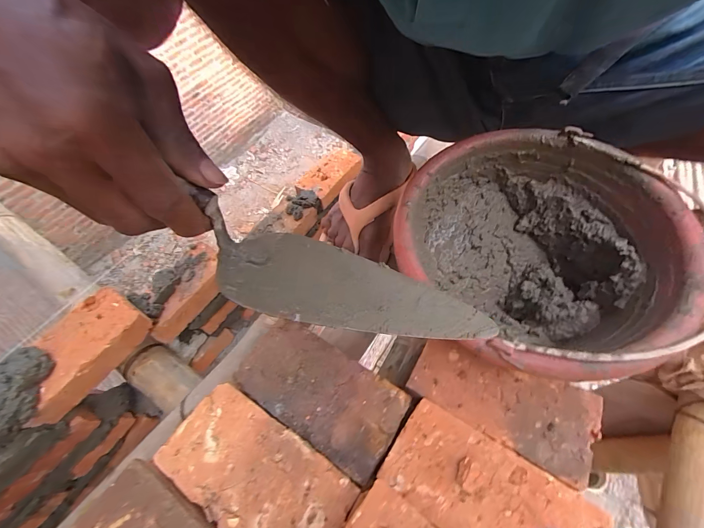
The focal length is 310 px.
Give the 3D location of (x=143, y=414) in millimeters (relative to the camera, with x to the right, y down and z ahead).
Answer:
(-341, 247, 512)

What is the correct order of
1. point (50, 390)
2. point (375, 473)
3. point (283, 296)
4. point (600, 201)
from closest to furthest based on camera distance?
point (283, 296) < point (375, 473) < point (600, 201) < point (50, 390)

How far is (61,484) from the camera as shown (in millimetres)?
430

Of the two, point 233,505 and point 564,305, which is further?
point 564,305

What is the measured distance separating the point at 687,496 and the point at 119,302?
29.72 inches

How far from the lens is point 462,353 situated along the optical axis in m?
0.304

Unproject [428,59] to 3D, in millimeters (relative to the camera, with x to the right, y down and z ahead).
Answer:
(74, -196, 300)

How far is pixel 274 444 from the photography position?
263 millimetres

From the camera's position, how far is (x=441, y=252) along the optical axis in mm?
339

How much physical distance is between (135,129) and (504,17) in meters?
0.208

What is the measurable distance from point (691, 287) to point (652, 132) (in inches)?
6.19

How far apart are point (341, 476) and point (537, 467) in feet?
0.509

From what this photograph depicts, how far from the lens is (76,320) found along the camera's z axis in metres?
0.401

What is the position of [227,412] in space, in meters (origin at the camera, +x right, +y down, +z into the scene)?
(-0.110, 0.132, 0.277)

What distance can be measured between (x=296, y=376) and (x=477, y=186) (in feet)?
0.948

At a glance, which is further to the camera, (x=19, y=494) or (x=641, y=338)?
(x=19, y=494)

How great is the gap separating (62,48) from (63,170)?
5.1 cm

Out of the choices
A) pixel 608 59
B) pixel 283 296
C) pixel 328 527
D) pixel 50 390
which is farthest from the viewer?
pixel 50 390

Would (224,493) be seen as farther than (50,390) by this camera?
No

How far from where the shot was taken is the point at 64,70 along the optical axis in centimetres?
13.4

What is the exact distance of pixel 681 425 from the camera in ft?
1.417

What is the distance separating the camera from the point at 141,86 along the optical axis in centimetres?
15.6

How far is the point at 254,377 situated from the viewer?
0.980ft
